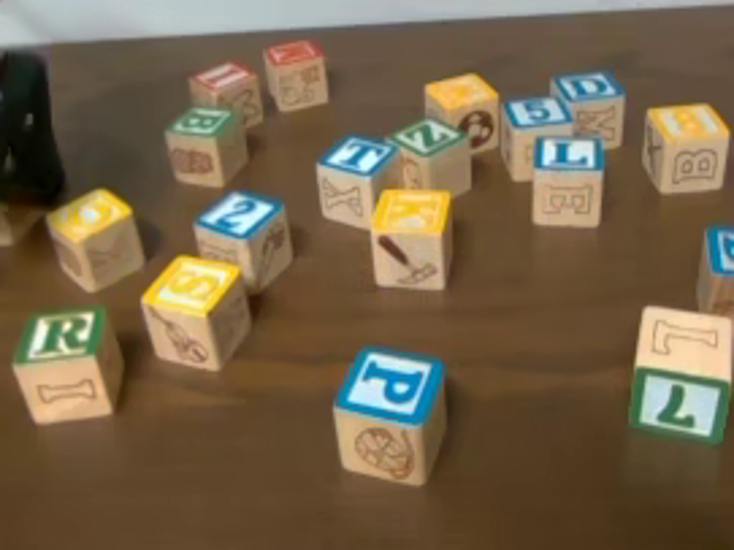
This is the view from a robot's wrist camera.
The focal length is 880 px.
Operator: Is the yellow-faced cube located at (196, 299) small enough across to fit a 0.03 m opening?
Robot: no
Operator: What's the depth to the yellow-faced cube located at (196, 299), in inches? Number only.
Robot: 13.1
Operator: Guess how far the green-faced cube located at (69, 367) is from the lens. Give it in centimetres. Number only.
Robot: 31.5
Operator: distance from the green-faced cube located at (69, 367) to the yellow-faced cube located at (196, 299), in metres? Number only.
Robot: 0.051
